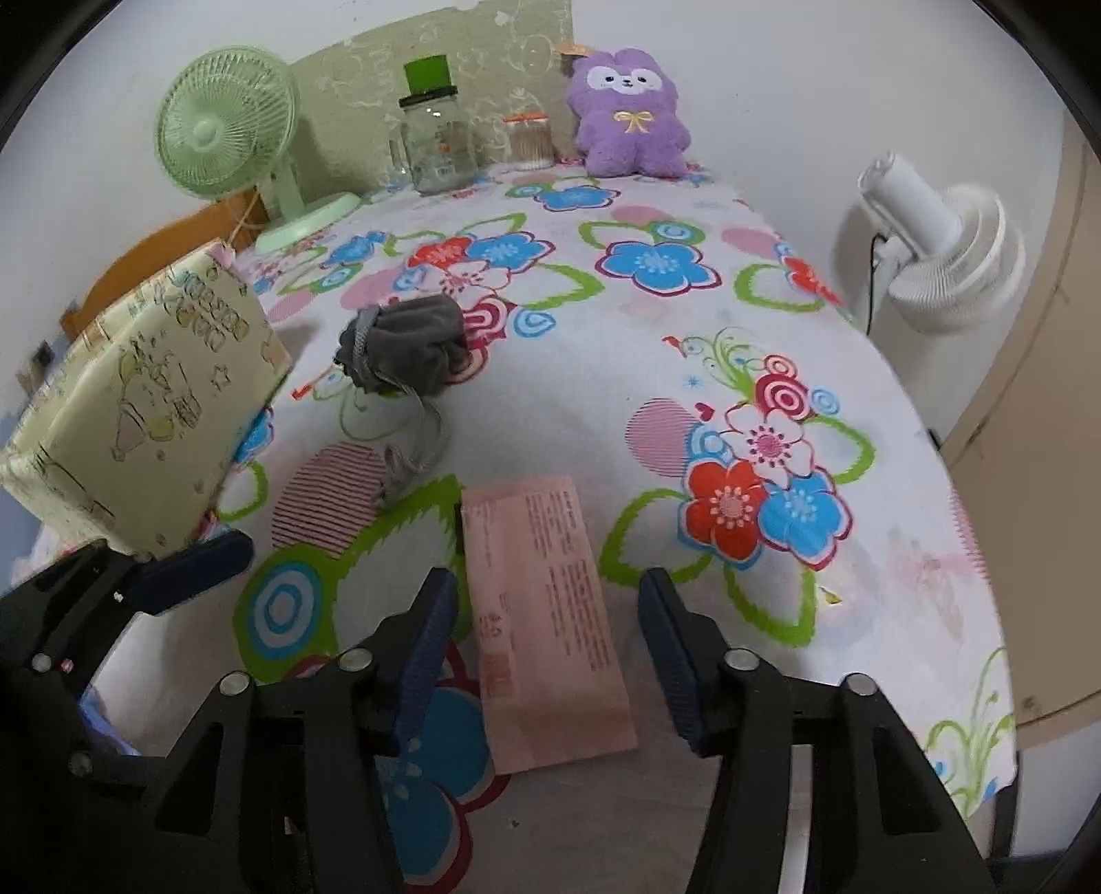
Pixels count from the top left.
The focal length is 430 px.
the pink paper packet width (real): 0.04 m
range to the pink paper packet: 0.12 m
